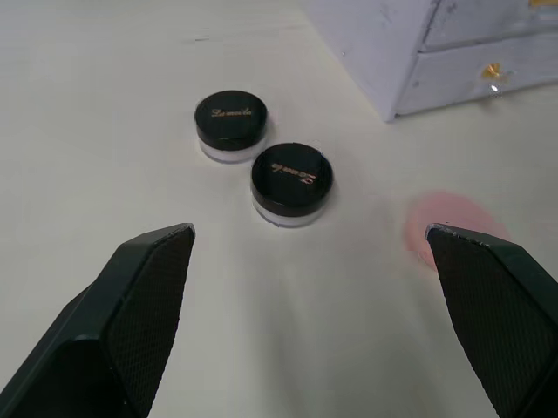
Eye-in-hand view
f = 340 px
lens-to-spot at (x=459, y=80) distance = 27.5 cm
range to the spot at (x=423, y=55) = 24.0 cm
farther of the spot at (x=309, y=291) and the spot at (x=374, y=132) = the spot at (x=374, y=132)
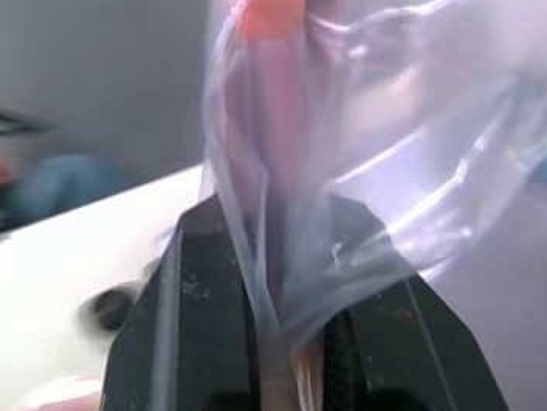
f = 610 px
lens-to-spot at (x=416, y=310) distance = 6.9 cm
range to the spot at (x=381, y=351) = 6.5 cm
